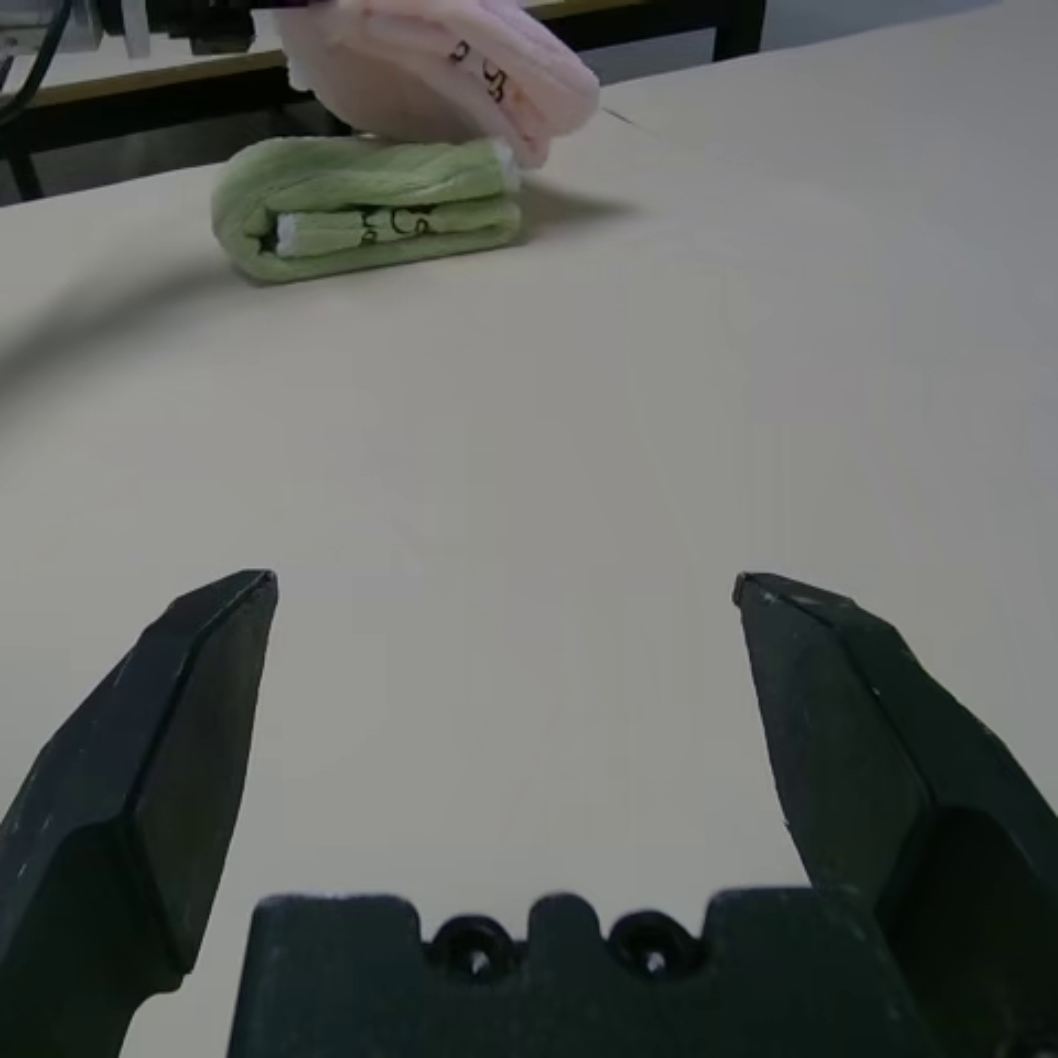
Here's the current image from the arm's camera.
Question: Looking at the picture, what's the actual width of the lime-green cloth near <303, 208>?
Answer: 7.3cm

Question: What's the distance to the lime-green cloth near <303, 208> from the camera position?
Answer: 48.6cm

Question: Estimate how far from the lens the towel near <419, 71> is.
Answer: 46.8cm

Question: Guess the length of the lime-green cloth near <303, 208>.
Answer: 17.6cm

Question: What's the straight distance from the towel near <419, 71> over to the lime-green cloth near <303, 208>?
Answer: 9.6cm

